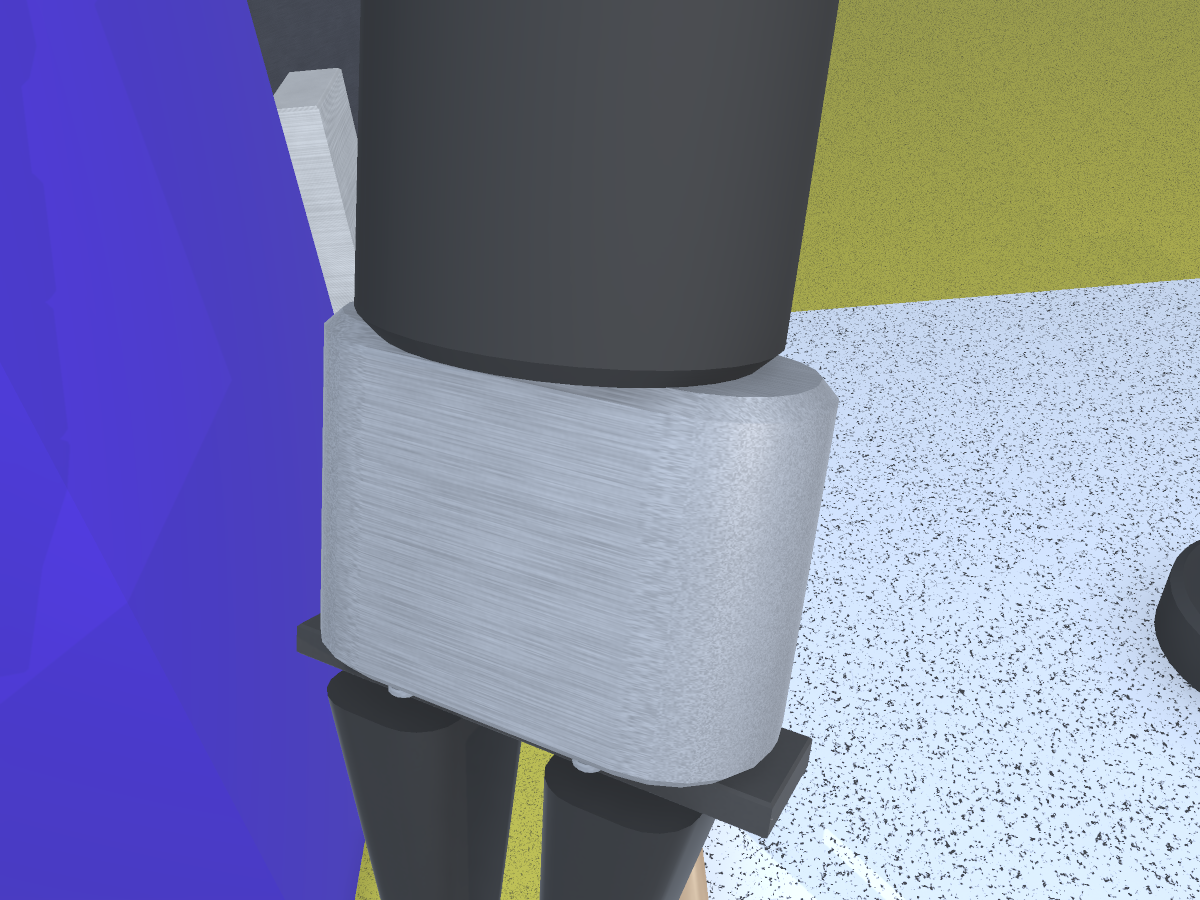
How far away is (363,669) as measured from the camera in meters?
0.160

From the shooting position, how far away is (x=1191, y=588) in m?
0.431

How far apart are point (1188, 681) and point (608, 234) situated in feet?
1.378

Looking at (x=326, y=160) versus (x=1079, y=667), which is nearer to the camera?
(x=1079, y=667)

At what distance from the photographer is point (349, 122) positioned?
5.114 feet

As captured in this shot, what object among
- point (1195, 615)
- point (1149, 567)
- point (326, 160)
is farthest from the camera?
point (326, 160)

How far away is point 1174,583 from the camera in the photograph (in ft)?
1.437

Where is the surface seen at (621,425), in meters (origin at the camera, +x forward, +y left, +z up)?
(0.128, -0.003, 0.003)

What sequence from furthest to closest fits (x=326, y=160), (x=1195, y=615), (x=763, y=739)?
(x=326, y=160)
(x=1195, y=615)
(x=763, y=739)

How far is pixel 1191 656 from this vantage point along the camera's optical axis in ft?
1.392

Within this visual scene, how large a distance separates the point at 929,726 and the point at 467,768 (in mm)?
311

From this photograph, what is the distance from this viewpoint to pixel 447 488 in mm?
143

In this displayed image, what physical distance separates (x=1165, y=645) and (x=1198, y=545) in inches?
1.89

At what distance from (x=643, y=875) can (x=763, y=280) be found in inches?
3.43

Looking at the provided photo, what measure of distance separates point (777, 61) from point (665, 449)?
48 mm

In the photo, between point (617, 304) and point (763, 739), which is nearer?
point (617, 304)

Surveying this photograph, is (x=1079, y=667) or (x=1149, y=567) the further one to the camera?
(x=1149, y=567)

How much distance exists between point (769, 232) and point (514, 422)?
41mm

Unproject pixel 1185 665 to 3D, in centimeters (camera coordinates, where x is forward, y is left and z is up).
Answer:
(42.9, -24.9, -9.2)

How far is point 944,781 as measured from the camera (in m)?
0.407

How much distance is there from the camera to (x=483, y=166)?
11.5cm

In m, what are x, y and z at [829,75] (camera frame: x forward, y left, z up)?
(3.370, -0.766, 1.250)

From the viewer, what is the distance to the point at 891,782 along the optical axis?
16.10 inches
